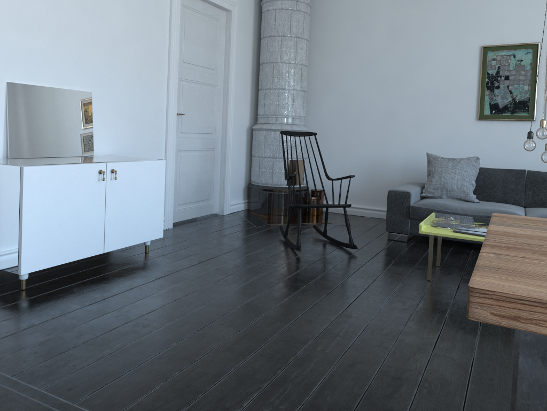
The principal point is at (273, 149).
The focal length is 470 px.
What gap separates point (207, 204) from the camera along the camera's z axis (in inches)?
209

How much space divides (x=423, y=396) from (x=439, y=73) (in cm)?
423

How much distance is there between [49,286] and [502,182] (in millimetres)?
4137

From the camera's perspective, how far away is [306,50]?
579 centimetres

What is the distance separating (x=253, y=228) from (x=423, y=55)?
2790mm

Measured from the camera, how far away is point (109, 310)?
2.51 metres

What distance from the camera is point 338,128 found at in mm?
5950

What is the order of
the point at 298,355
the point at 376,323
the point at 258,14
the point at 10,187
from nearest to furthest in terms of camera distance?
the point at 298,355
the point at 376,323
the point at 10,187
the point at 258,14

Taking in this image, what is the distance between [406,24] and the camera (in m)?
5.55

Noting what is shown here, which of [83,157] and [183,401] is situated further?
[83,157]

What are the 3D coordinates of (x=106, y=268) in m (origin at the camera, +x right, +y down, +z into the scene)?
(-1.15, 0.82, 3.24)

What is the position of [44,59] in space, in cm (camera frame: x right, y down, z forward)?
(-162, -64, 333)

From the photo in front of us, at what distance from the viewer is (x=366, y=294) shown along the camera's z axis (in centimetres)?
293

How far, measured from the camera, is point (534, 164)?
16.3ft

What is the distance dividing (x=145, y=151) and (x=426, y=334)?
113 inches

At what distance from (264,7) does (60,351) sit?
464cm

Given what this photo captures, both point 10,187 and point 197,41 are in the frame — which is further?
point 197,41

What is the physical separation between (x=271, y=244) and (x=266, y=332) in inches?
71.6

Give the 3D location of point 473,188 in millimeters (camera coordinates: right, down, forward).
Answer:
(1985, 384, 4667)

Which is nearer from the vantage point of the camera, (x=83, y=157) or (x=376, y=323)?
(x=376, y=323)

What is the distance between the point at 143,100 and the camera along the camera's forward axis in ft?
13.9

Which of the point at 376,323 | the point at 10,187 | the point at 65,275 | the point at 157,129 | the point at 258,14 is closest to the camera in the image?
the point at 376,323

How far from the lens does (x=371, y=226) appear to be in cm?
516
